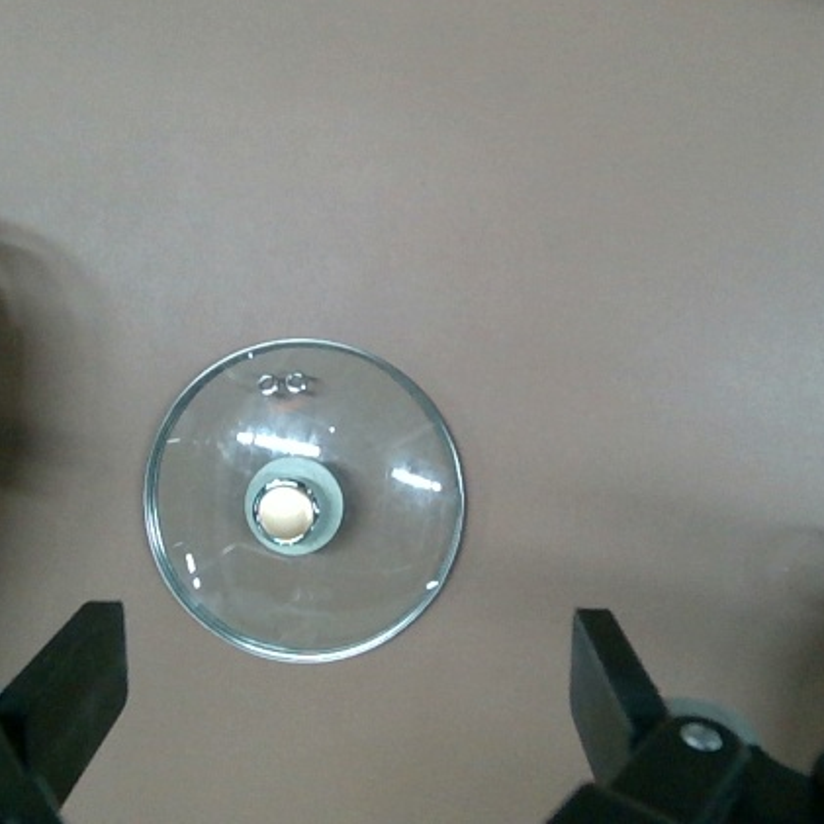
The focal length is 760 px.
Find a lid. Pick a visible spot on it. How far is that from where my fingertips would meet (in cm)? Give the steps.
Where the fingertips would meet: pixel (349, 649), depth ≈ 16.4 cm
Lid: pixel (372, 552), depth ≈ 56.8 cm
Ahead = object depth − fingertip depth = 56.8 − 16.4 = 40.4 cm
Right of the fingertips ≈ -0.8 cm
Down from the fingertips ≈ 8.0 cm
Distance = √(ahead² + right² + down²) = √(40.4² + (-0.8)² + 8.0²) = 41.2 cm
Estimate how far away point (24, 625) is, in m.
0.580
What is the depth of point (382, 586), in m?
0.567
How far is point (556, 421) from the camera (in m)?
0.563
